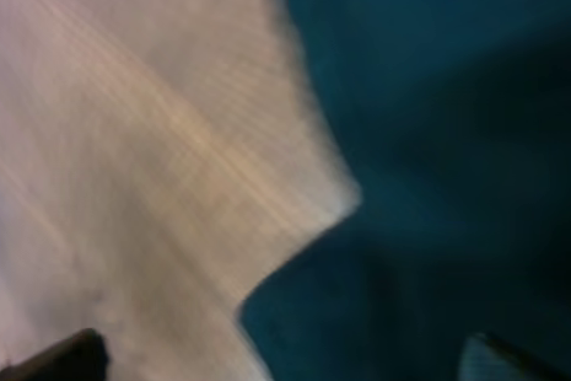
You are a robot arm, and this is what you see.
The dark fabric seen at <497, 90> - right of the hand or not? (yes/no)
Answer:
Yes
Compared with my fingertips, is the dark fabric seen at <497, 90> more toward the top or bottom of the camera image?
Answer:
Top
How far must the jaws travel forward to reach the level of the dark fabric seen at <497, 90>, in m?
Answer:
Around 0.056 m
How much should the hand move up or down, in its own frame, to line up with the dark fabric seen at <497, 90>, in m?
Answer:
0.052 m up
